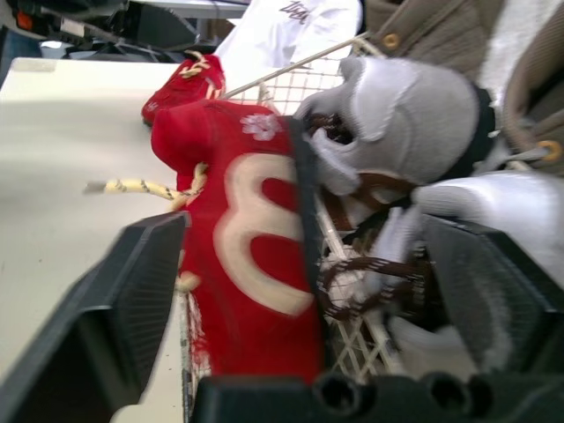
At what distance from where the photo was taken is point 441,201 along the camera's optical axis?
0.103 meters

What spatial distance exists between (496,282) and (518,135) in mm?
78

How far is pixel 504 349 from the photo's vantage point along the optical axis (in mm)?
68

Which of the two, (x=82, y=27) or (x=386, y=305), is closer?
(x=386, y=305)

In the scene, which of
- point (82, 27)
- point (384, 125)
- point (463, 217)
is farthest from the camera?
point (82, 27)

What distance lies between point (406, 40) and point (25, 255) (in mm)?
323

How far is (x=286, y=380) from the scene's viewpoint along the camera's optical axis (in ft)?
0.155

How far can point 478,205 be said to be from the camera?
0.322ft

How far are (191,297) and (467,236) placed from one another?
0.115 m

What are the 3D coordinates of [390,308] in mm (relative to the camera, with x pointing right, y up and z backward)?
(40, -37, -130)

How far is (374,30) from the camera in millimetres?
220

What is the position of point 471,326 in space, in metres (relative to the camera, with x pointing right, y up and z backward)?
(0.043, -0.026, -0.078)

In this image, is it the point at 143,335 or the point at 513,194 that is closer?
the point at 143,335

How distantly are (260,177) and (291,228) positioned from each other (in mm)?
27

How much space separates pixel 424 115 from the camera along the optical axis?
0.470 feet

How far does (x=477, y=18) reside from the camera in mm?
192

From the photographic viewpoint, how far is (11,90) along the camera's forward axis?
478 millimetres

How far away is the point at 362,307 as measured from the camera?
136 mm

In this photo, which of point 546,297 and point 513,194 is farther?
point 513,194

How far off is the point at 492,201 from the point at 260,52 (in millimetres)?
863

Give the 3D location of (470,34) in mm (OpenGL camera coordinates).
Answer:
(107, 102, -196)

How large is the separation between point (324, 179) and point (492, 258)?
105 millimetres

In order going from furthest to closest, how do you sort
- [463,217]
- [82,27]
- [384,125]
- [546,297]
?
[82,27] → [384,125] → [463,217] → [546,297]
